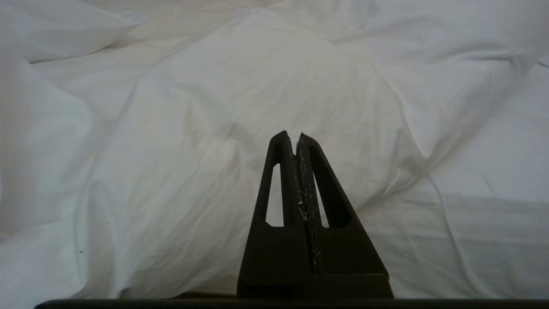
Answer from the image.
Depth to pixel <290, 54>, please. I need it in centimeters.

25.0

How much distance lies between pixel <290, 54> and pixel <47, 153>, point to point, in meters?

0.300

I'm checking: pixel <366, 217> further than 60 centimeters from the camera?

nope

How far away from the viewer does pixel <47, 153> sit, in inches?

12.6

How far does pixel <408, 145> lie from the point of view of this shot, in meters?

0.284

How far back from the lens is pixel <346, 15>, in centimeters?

45.6

